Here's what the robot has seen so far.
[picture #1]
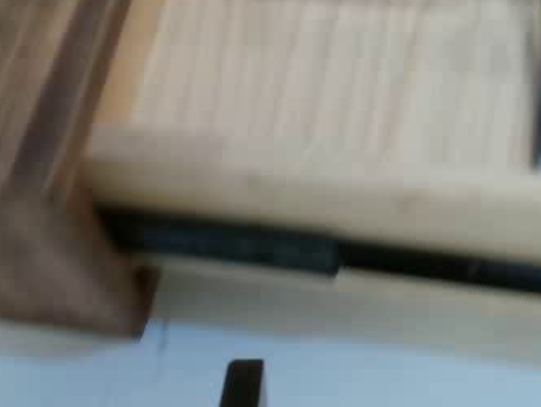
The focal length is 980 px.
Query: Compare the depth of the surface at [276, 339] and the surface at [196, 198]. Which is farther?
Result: surface at [276, 339]
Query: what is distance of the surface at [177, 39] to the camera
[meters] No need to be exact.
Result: 0.51
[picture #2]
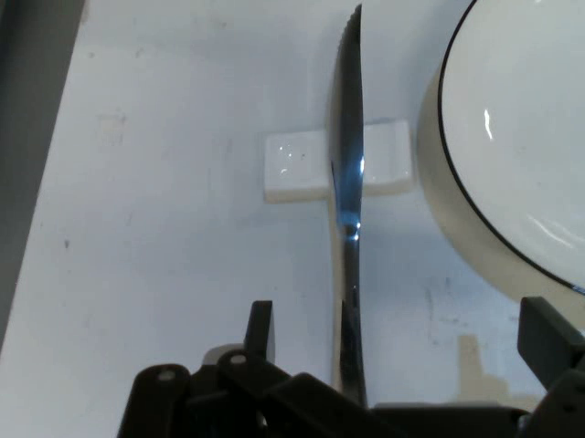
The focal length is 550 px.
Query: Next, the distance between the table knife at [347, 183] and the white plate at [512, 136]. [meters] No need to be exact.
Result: 0.08
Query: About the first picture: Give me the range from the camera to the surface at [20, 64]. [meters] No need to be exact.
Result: 0.35
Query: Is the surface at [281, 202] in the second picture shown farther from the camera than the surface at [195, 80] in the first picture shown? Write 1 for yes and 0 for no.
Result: 0
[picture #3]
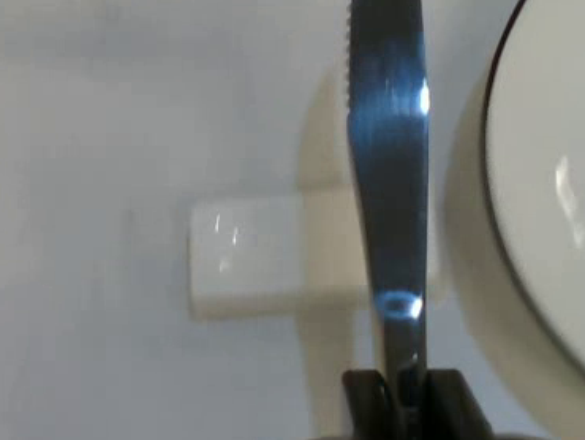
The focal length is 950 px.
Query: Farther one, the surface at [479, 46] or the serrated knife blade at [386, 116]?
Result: surface at [479, 46]
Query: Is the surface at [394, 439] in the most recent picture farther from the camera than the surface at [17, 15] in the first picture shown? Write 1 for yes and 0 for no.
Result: 0
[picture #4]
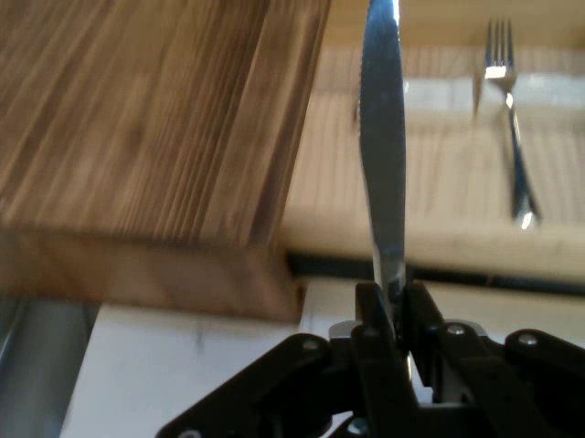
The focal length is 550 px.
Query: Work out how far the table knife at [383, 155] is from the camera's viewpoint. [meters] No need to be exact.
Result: 0.17
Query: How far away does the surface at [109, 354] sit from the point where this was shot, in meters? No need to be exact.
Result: 0.48
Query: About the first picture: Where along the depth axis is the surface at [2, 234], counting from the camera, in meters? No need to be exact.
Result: 0.36
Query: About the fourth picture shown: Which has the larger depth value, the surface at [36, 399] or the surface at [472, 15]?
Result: surface at [472, 15]
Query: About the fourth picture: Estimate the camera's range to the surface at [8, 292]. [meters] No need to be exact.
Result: 0.51
